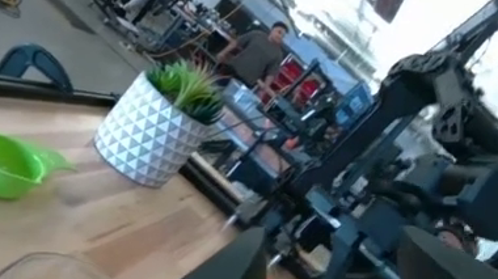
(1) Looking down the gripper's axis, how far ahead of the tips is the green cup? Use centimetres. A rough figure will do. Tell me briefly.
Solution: The green cup is 30 centimetres ahead.
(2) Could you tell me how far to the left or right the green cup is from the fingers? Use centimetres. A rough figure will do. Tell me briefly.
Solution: From here, 30 centimetres left.
